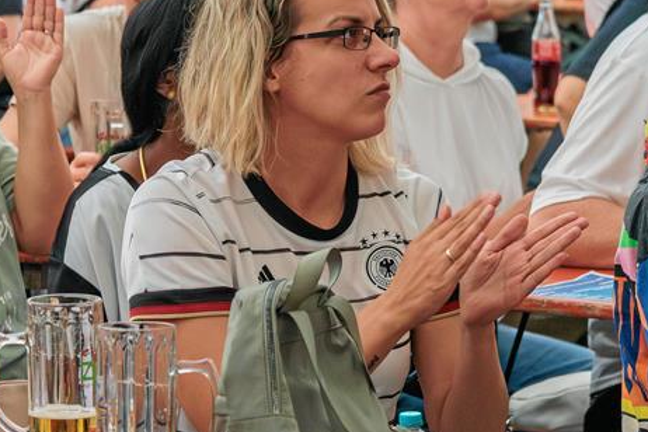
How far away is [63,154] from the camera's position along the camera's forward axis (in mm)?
4006

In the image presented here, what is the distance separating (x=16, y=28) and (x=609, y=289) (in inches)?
120

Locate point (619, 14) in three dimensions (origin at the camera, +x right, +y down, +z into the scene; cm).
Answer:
(75, -51, 510)

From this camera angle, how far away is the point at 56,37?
4162 mm

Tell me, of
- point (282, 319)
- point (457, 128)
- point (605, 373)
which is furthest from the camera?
point (457, 128)

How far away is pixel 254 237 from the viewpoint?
9.89 feet

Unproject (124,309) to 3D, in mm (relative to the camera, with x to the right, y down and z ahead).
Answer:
(-340, 159, 3397)

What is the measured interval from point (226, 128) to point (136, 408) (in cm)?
74

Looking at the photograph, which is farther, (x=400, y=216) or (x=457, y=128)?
(x=457, y=128)

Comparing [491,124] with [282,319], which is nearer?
[282,319]

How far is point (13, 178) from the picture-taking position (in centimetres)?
398

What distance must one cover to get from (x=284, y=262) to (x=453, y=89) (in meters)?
1.93

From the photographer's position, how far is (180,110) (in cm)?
346

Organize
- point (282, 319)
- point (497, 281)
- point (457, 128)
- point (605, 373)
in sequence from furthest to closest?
point (457, 128) → point (605, 373) → point (497, 281) → point (282, 319)

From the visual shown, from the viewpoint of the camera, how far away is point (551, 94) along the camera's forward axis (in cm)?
647

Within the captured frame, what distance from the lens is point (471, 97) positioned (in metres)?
4.90

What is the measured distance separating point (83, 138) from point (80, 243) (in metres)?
1.61

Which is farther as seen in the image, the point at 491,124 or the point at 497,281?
the point at 491,124

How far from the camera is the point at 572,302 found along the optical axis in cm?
365

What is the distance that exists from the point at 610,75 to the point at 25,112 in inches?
47.3

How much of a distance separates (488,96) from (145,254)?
82.9 inches

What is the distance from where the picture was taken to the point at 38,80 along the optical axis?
13.2 ft

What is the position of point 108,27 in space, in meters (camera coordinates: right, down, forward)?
(-0.55, -0.48, 5.11)
